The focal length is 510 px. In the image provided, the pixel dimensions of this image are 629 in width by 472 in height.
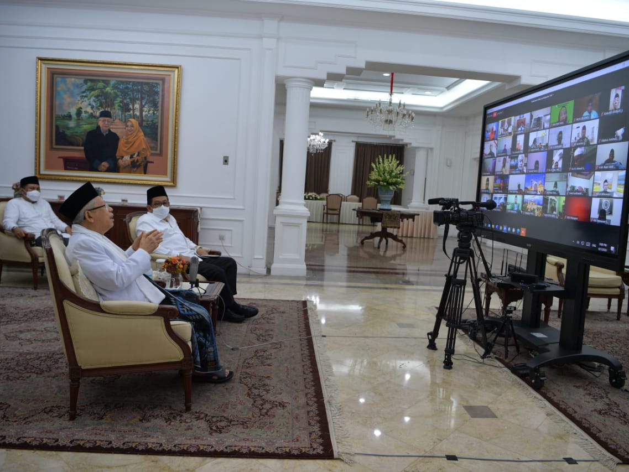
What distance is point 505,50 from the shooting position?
689cm

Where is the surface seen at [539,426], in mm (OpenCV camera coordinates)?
(1274, 1080, 2854)

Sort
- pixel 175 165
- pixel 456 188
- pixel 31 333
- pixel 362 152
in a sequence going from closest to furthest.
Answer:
pixel 31 333 < pixel 175 165 < pixel 456 188 < pixel 362 152

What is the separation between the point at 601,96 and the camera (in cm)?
332

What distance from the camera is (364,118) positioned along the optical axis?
45.8ft

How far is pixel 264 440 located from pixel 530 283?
7.94ft

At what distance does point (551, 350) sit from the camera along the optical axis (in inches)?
146

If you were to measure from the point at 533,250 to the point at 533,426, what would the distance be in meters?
1.90

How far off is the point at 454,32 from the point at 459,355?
466cm

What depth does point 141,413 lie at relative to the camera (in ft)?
8.98

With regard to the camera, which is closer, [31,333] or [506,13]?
[31,333]

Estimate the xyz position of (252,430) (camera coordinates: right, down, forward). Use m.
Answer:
(-0.32, 1.00, 2.61)

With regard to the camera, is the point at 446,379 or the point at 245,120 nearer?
the point at 446,379

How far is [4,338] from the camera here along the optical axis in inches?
152

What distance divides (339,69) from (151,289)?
15.5 feet

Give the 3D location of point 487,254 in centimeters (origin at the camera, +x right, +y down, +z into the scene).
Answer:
(385, 40, 1121)

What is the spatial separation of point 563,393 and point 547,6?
5.39 metres

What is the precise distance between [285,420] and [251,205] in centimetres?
445

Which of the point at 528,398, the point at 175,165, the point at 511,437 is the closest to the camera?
the point at 511,437

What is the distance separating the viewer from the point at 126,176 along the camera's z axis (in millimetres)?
6741

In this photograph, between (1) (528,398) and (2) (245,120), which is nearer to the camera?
(1) (528,398)

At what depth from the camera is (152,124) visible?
22.1 ft

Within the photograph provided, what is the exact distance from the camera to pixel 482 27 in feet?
22.0
